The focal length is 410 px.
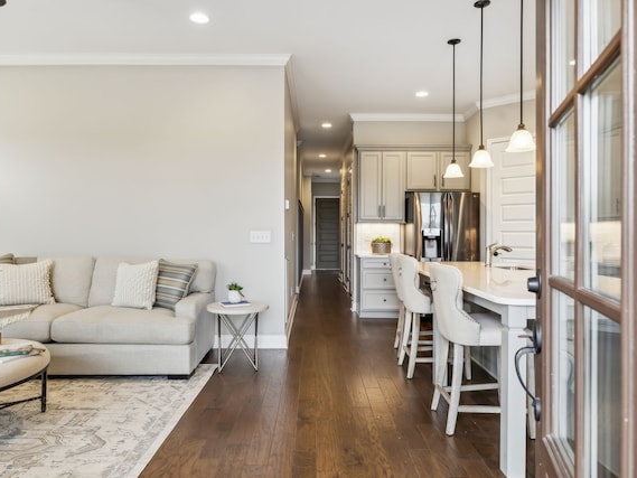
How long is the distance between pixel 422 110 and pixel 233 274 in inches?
141

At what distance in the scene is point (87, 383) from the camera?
3.13 m

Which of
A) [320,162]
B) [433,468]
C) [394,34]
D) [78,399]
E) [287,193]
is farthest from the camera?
[320,162]

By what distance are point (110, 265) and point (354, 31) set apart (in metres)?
3.00

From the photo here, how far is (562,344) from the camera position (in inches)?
35.2

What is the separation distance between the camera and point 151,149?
4.07 m

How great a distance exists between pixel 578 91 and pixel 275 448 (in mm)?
2131

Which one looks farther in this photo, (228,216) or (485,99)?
(485,99)

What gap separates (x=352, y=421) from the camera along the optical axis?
99.6 inches

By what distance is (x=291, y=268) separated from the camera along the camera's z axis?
5286 mm

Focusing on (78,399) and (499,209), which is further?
(499,209)

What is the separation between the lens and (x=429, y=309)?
311 centimetres

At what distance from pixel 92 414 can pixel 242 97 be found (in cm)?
298

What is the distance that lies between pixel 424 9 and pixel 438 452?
3.09 meters

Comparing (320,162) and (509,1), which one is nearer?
(509,1)

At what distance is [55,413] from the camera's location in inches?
102

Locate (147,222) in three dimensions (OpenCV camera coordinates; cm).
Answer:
(-169, -17, 407)

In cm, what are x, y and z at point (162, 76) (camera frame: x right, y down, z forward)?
(-153, -159, 406)

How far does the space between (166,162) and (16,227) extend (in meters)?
1.62

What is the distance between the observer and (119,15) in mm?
3262

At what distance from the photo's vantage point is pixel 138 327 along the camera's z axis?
3.15m

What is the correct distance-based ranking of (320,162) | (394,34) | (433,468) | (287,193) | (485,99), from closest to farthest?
(433,468) → (394,34) → (287,193) → (485,99) → (320,162)

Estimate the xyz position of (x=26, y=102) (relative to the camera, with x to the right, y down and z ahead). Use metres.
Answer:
(-2.89, -1.35, 4.06)
